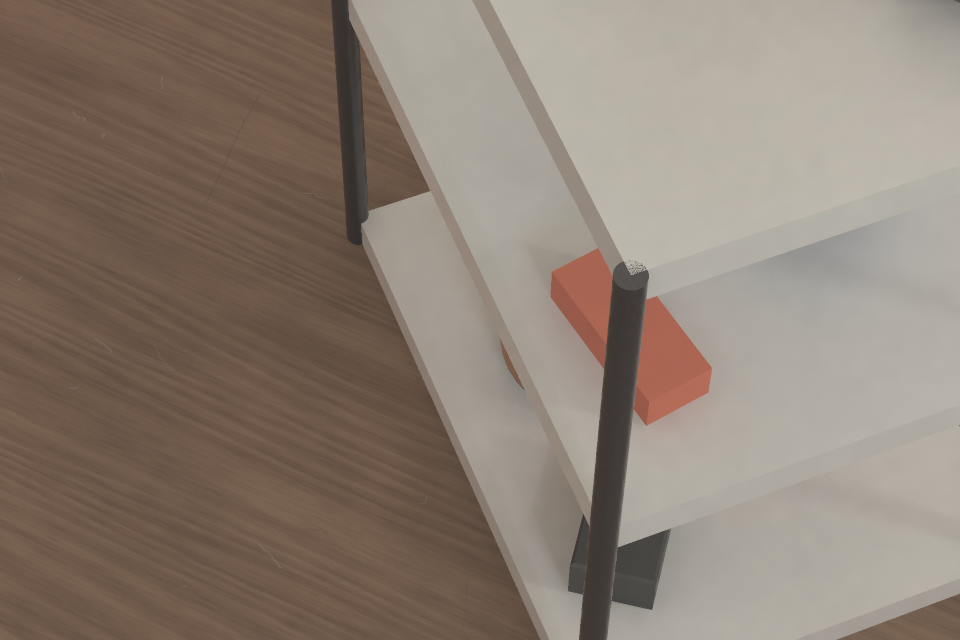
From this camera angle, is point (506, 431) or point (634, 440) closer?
point (634, 440)

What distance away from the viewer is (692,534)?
93.3 cm

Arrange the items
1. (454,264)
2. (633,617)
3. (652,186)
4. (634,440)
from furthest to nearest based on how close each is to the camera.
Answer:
1. (454,264)
2. (633,617)
3. (634,440)
4. (652,186)

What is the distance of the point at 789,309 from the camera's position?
0.816 m

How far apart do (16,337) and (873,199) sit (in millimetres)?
434

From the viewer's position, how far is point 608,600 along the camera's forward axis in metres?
0.806

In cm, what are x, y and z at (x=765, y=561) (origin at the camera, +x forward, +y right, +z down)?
(92.7, 10.4, 8.8)

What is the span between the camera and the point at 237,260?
101.4 cm

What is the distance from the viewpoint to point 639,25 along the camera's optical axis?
0.696 meters

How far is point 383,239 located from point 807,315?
23.7 cm

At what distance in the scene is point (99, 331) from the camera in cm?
99.5

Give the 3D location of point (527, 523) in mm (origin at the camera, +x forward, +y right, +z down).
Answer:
(935, 18, 75)

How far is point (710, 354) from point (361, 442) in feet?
0.670

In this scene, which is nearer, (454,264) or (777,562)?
(777,562)

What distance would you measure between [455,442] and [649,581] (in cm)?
10.5

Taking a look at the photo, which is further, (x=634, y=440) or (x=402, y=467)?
(x=402, y=467)

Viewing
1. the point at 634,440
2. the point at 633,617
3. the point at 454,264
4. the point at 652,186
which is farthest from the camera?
the point at 454,264

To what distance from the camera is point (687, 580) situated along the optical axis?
923 millimetres

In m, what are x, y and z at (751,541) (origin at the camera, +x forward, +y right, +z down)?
(0.932, 0.100, 0.081)

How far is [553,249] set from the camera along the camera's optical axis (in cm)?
82.8

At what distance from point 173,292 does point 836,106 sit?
0.392 m

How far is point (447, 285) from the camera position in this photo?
3.250ft

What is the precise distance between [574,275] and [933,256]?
120mm
